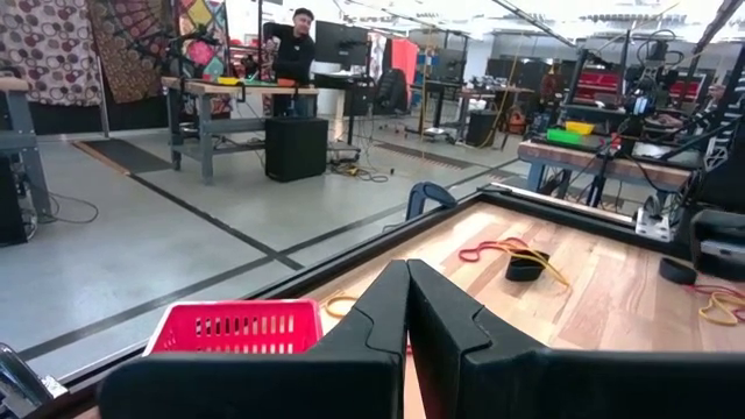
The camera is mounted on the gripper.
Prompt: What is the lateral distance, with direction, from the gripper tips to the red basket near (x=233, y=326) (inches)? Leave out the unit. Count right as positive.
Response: -4.7

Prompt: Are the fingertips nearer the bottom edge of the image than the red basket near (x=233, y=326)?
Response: no

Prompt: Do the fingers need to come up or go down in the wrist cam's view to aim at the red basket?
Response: down

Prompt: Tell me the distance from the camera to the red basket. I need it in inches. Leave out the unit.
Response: 11.4

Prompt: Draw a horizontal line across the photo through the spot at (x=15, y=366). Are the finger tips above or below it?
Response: above

